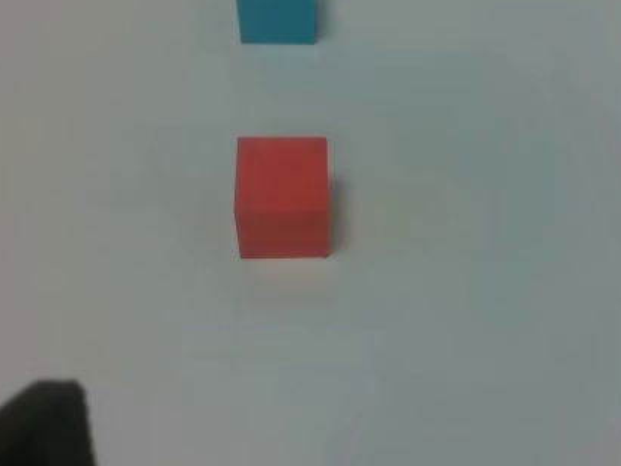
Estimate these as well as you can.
Need depth of point (30, 239) from the camera. Use cm.
43.0
What's the depth to point (33, 238) (cm)?
43.1
In terms of depth, which comes first from the camera: point (612, 399) or point (570, 187)?
point (612, 399)
How far is point (30, 239) located from point (185, 378) (cm)?
10.3
I want to know how far point (612, 399) is from point (519, 349). Use cm.
4.3
Work out how far point (388, 173) is from the camera's viewpoint. Use cm.
45.1
What's the as-the-crow-flies distance from point (388, 173) to point (570, 187) (cm)?
9.0
What depth does the camera see point (519, 349) at (cm)?
39.4
